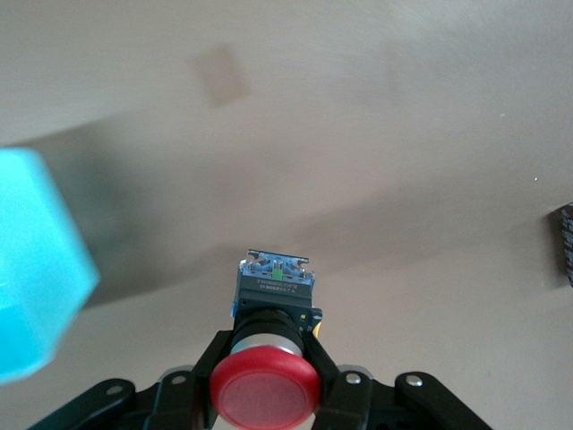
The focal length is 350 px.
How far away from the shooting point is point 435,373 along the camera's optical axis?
10.57 inches

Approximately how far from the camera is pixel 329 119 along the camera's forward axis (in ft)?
0.67

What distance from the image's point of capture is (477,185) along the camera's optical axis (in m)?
0.22

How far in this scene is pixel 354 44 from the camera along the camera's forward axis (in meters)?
0.19

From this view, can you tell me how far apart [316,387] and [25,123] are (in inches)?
8.12

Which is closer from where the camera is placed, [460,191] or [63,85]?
[63,85]

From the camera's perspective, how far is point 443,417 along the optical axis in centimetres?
9.2

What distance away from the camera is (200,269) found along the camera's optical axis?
22.7 cm

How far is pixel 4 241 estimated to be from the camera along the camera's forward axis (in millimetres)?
159

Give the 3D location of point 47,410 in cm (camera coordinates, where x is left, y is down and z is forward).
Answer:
(17.7, 14.0, 25.1)

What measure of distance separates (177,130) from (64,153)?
67mm

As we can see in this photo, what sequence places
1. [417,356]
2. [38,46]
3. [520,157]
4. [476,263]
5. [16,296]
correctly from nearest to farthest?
[16,296] < [38,46] < [520,157] < [476,263] < [417,356]

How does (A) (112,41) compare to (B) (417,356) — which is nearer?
(A) (112,41)

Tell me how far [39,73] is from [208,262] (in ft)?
0.46

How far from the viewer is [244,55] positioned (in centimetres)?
19.1

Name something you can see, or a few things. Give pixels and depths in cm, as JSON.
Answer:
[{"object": "red button", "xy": [266, 389], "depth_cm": 11.3}]

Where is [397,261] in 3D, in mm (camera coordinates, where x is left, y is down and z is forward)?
(-74, 29, 236)
